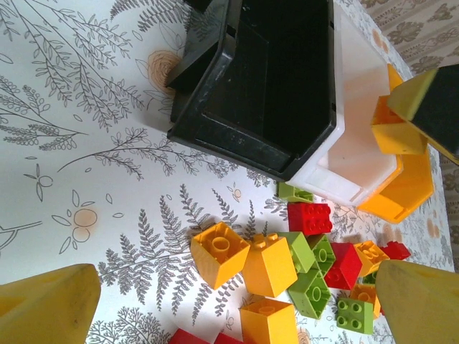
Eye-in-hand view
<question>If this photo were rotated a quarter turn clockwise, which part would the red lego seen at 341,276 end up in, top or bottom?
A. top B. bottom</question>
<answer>B</answer>
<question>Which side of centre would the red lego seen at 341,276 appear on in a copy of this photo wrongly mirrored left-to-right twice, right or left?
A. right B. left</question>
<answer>A</answer>
